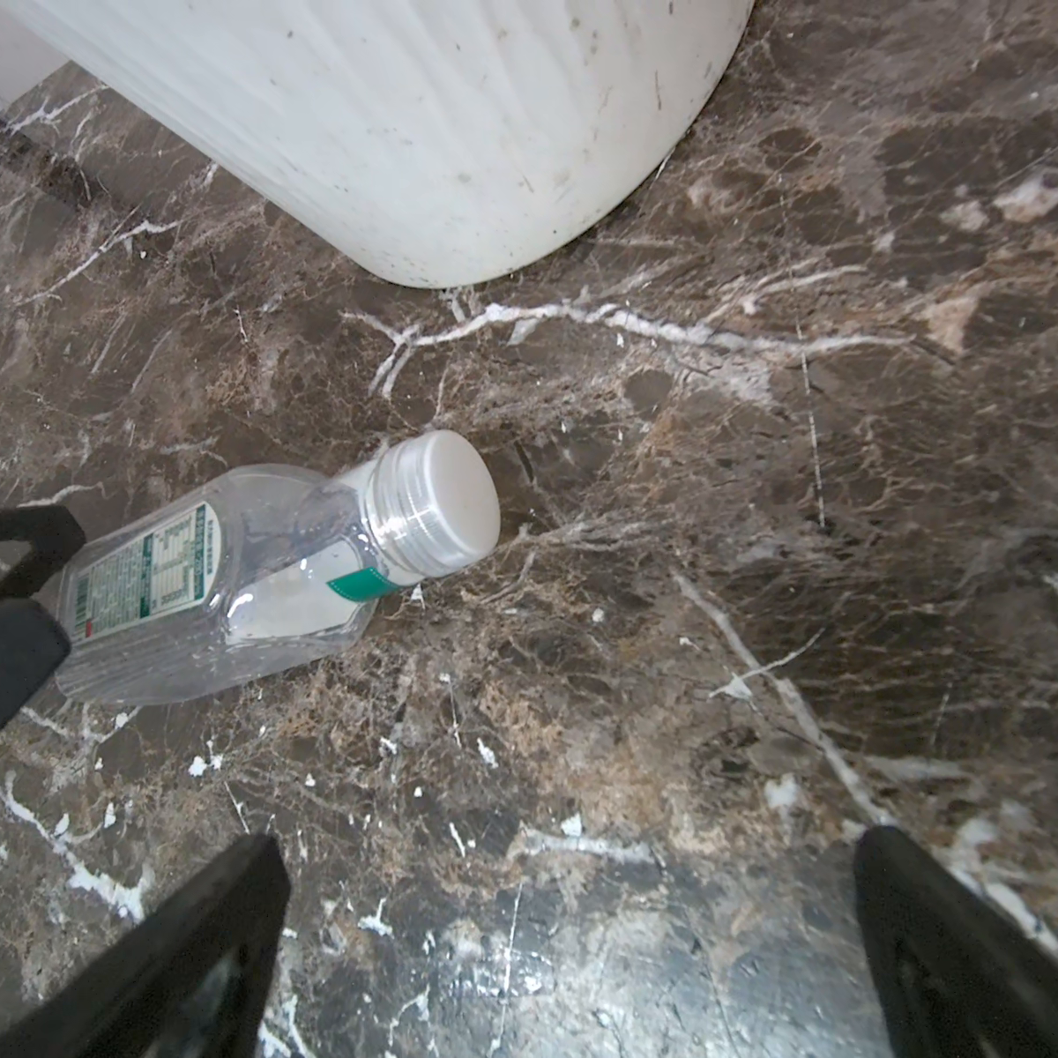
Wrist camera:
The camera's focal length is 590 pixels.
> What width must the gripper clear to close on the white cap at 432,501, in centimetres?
3.9
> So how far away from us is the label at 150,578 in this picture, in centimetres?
19.2
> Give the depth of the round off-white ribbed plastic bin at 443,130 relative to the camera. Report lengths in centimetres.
16.6
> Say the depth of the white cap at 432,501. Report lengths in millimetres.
167
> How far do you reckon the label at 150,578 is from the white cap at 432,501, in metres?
0.103
